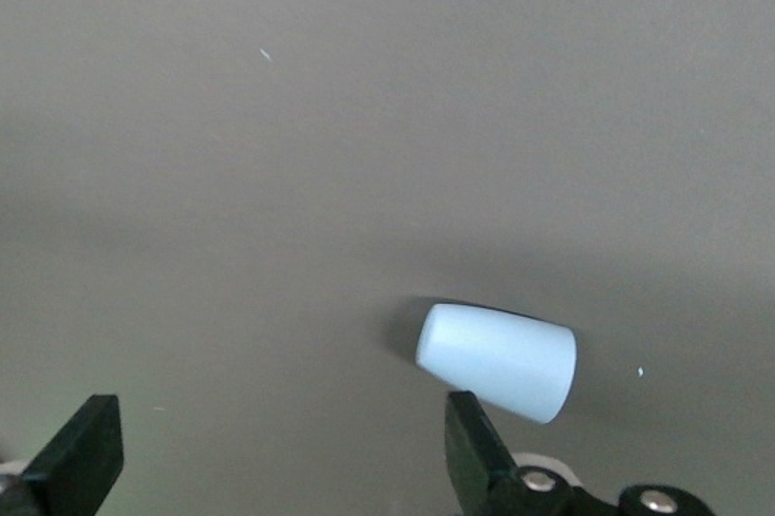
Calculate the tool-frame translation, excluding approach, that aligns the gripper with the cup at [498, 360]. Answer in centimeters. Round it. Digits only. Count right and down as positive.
[14, 7]

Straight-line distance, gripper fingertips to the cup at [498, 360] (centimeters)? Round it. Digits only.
30

